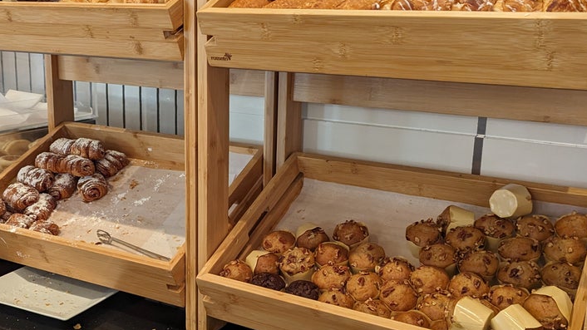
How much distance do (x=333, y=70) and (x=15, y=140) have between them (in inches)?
50.8

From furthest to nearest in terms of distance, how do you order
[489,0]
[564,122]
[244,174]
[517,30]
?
[244,174], [564,122], [489,0], [517,30]

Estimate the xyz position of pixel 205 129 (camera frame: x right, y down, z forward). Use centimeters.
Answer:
(-18, -7, 134)

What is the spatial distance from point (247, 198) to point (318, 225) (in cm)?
22

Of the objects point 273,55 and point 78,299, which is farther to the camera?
point 78,299

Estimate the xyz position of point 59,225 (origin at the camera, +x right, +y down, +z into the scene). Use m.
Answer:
(-0.62, 0.16, 1.70)

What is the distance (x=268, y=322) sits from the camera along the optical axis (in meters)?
1.31

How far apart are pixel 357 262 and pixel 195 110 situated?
0.46m

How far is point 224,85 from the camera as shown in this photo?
4.55 ft

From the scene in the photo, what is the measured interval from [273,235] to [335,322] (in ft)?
1.07

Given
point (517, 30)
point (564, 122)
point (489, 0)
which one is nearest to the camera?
point (517, 30)

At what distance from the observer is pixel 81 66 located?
1.99 meters

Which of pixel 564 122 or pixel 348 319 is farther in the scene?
pixel 564 122

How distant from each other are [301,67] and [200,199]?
1.25 ft

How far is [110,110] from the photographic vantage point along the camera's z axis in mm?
2244

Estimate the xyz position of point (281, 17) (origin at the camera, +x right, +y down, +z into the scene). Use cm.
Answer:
(-2, -26, 114)

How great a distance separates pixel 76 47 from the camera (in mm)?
1389

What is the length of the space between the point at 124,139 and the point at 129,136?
0.06ft

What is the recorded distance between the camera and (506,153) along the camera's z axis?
5.21 feet

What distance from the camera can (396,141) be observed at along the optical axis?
1686 millimetres

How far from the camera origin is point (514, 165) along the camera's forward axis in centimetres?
159

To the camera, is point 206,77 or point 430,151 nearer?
point 206,77

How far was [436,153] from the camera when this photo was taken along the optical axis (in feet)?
5.43
